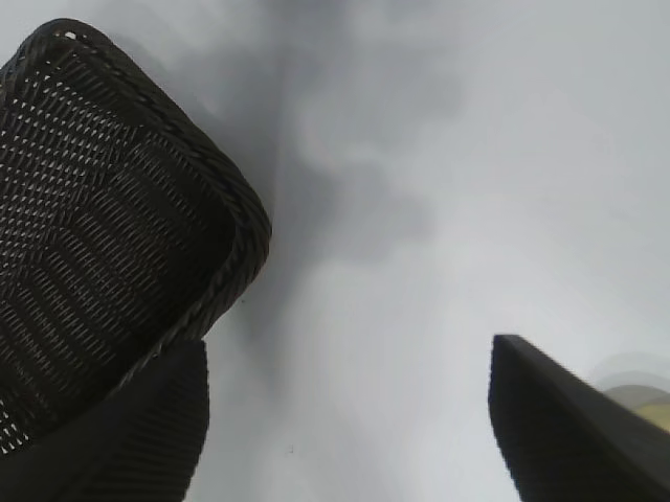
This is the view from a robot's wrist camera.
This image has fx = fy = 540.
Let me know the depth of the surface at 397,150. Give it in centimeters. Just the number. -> 36.5
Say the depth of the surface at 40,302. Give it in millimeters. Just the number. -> 399
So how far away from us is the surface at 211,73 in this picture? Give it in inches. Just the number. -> 16.0
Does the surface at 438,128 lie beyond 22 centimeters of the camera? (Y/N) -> Y
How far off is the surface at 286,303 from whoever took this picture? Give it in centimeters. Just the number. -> 36.9
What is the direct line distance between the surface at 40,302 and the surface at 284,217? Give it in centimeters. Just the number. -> 19.3
